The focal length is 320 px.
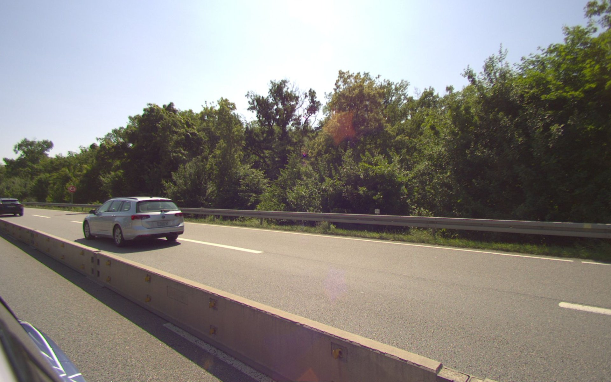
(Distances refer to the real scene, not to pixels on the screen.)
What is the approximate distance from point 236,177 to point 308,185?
8926 millimetres

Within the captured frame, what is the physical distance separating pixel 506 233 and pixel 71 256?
11.4 metres

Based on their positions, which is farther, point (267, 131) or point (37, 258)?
point (267, 131)

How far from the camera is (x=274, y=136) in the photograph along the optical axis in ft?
112

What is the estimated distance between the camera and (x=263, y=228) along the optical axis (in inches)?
558

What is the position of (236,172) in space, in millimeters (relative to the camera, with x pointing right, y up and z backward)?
(-4970, 1316, -24447)

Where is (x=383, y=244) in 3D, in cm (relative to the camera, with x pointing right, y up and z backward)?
(242, -155, -930)

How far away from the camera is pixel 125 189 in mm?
35691

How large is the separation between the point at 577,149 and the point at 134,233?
12.6 metres

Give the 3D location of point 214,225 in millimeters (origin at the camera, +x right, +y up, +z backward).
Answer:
(-2314, -922, -8553)

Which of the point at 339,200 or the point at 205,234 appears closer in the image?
the point at 205,234

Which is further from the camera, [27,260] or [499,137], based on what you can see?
[499,137]

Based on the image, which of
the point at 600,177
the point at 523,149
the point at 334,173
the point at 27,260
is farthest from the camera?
the point at 334,173

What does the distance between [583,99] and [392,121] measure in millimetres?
13285

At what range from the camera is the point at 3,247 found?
9.93m

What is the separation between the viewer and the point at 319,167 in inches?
645

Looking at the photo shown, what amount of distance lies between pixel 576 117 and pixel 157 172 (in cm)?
3156

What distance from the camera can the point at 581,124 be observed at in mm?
8501

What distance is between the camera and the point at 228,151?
25391 mm

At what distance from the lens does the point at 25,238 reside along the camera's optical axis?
10.0 meters

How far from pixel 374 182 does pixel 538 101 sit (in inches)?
256

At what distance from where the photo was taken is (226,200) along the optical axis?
2366 centimetres

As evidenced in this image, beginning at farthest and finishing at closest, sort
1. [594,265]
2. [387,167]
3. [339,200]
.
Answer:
[339,200], [387,167], [594,265]
